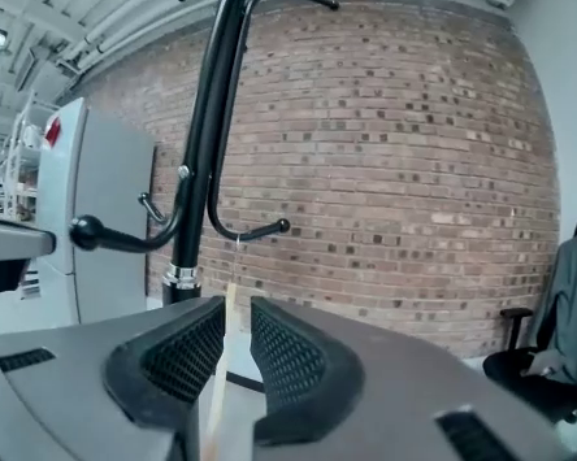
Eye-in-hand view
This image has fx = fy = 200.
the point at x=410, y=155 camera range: 85.8 cm
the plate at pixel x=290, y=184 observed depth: plate not visible
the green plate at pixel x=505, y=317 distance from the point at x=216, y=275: green plate not visible
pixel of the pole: x=207, y=120
